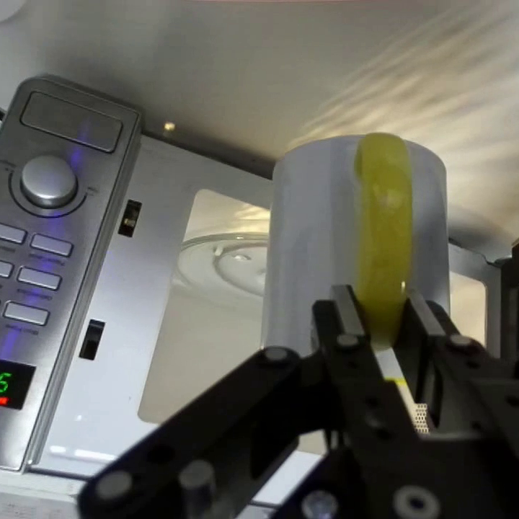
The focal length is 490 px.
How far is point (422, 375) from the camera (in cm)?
14.0
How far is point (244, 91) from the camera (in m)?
0.33
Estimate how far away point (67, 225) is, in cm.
30.9
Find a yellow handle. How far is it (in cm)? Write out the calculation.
Position in the image: (382, 156)
Edge pixels: (383, 134), (383, 347)
Size in the image = 347 - 134 = 213 px
Actual size ≈ 7.2 cm
Distance = focal length × actual size / size in the image = 490 × 7.2 / 213 = 16.6 cm
